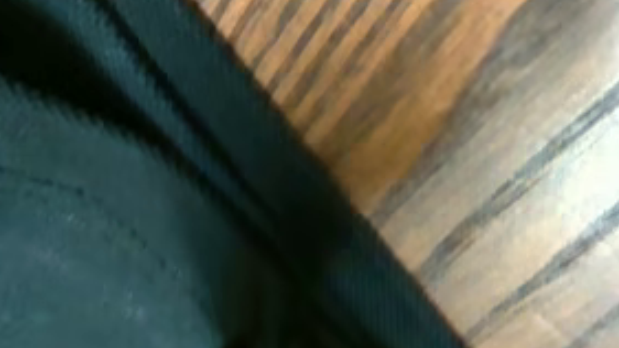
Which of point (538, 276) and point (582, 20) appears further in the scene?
point (538, 276)

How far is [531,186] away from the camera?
8.8 cm

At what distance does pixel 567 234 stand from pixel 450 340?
0.025 metres

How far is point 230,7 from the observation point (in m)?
0.081

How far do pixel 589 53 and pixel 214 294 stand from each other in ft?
0.200

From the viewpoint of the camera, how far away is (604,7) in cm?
7.3

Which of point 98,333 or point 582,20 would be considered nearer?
point 582,20

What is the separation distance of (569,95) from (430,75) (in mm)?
15

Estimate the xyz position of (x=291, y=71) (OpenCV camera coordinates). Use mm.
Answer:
(-2, -12, 84)

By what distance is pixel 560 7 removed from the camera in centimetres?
7.4

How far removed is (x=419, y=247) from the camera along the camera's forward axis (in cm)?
9.7

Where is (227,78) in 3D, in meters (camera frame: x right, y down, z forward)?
(-0.010, -0.012, 0.085)

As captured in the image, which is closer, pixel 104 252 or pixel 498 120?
pixel 498 120

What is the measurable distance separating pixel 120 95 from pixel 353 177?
3.2cm

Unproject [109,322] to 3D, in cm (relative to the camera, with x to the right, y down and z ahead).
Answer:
(-3.2, 2.4, 11.6)

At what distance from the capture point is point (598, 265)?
3.67 inches

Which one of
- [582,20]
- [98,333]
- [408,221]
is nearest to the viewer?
[582,20]

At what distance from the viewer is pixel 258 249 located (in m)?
0.100

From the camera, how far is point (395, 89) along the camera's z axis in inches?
3.28

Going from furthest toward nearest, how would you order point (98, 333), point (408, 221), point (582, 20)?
point (98, 333)
point (408, 221)
point (582, 20)

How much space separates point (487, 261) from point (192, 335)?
4.7 centimetres

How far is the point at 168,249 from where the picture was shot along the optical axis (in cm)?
10.3
